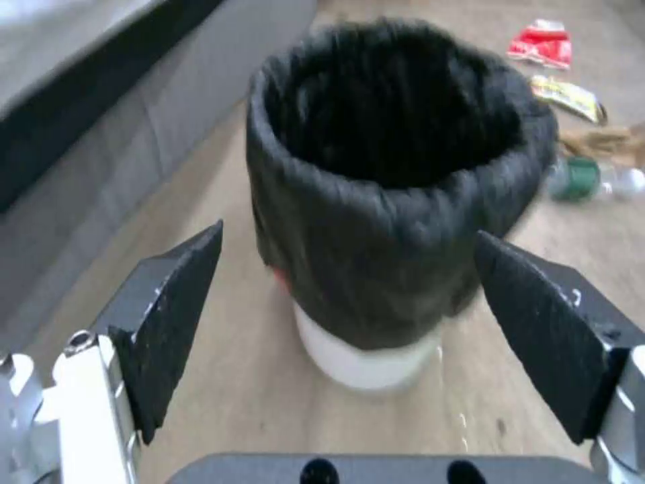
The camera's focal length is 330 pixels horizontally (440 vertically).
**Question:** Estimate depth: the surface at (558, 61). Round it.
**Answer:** ~94 centimetres.

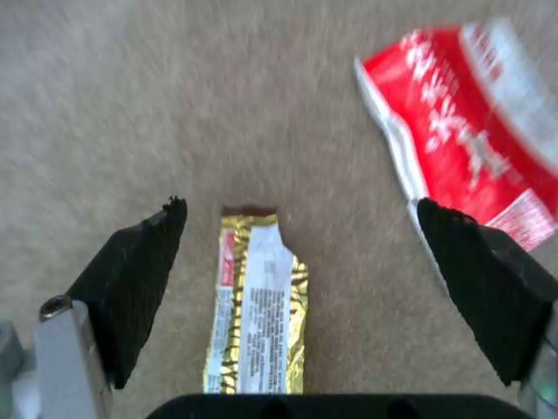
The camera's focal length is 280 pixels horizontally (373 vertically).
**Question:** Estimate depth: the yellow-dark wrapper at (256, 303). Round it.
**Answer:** ~19 centimetres.

